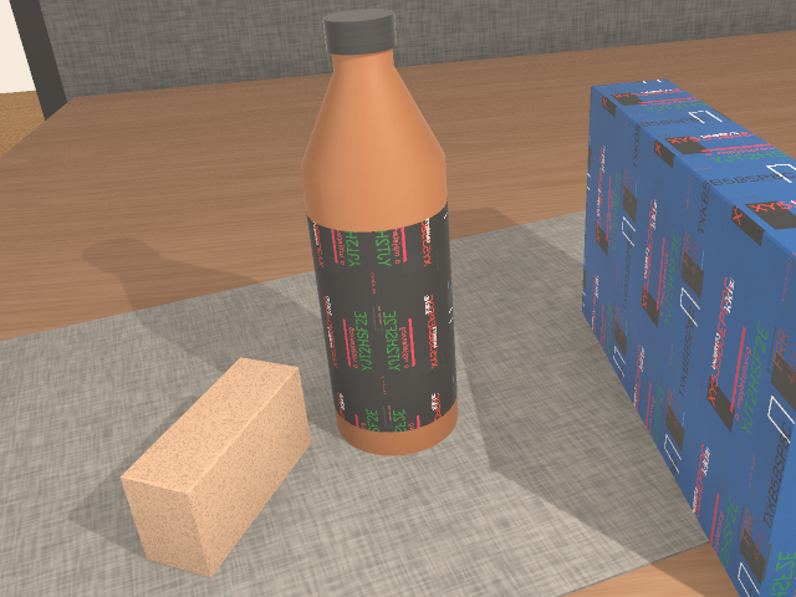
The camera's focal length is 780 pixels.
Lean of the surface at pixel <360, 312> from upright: 0°
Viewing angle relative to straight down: 61°
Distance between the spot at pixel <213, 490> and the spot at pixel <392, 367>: 3.9 in
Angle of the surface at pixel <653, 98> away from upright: 90°
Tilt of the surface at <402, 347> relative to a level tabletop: 90°
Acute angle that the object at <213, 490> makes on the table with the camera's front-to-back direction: 24°
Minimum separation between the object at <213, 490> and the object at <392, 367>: 0.6 in
